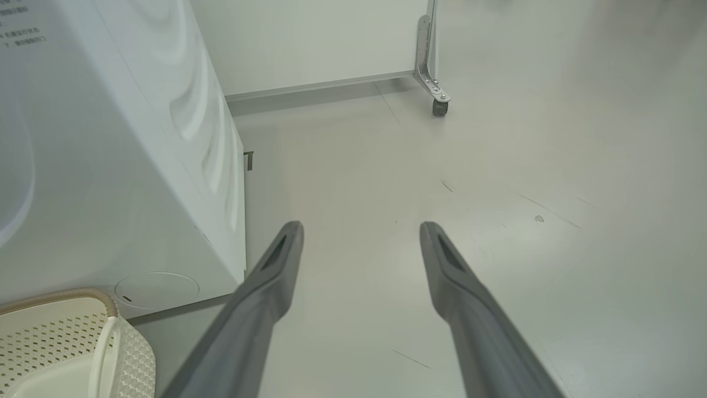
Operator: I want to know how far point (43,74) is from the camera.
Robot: 8.0 inches
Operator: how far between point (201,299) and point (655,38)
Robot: 78.2 inches
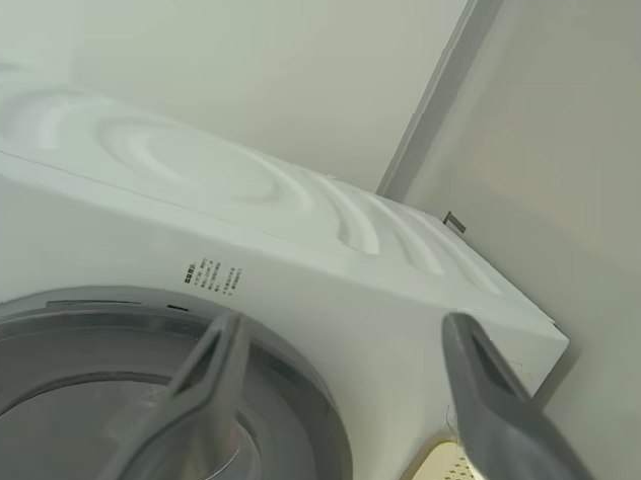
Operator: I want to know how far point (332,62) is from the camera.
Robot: 36.6 inches
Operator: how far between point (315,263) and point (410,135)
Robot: 25.1 inches
